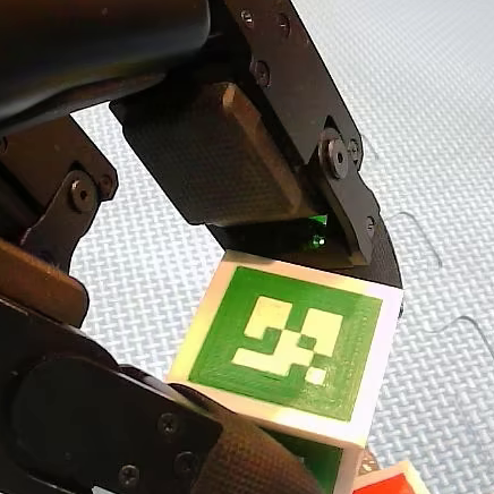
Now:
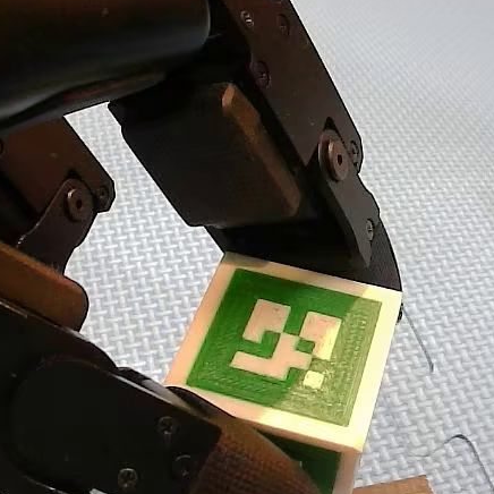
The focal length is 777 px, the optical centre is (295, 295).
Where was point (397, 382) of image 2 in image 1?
[475, 400]
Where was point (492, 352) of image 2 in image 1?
out of view
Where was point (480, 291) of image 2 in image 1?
out of view
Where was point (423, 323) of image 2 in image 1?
out of view
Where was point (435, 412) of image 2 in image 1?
out of view
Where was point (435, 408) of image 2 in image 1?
out of view
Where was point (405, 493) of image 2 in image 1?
out of view
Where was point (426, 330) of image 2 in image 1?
out of view
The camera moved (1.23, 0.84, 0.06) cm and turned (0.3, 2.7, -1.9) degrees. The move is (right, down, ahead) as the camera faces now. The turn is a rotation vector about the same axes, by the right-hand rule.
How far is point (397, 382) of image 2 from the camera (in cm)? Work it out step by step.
In image 1: (475, 400)
Lens distortion: too large to triangulate
Depth ≈ 22.8 cm
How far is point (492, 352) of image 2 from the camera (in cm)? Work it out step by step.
In image 1: out of view, so can't triangulate
Depth ≈ 24.3 cm
